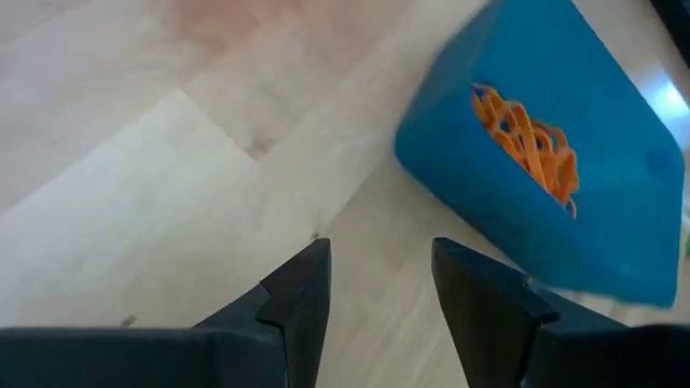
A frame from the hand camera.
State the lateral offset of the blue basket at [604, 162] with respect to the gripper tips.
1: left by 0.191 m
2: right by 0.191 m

2

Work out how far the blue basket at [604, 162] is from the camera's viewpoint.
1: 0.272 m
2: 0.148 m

1

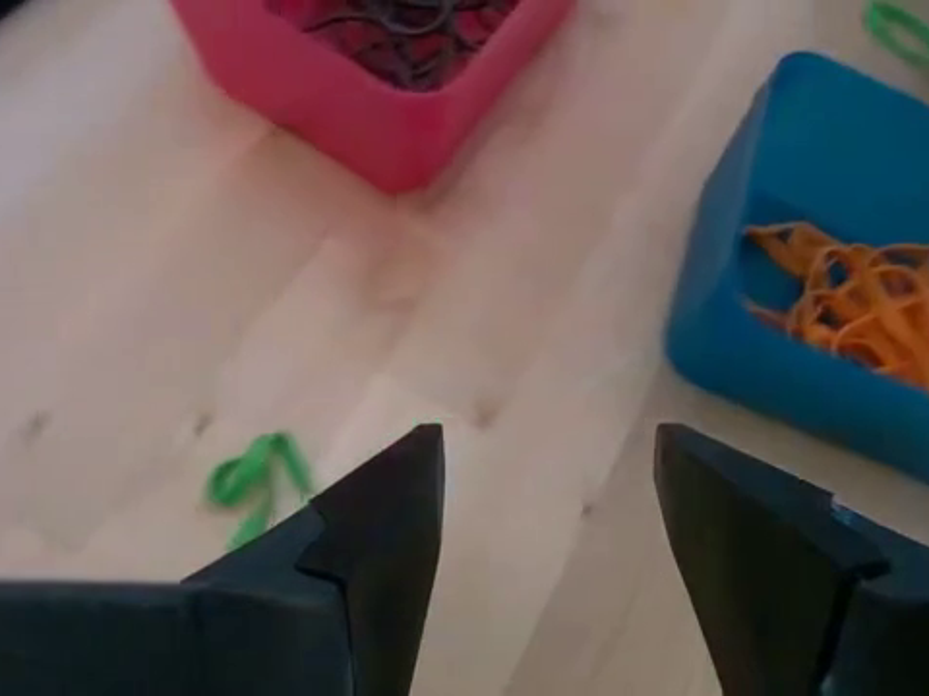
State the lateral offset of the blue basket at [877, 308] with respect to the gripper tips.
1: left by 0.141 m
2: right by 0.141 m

2

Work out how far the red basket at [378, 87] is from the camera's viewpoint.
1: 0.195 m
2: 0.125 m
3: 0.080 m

1

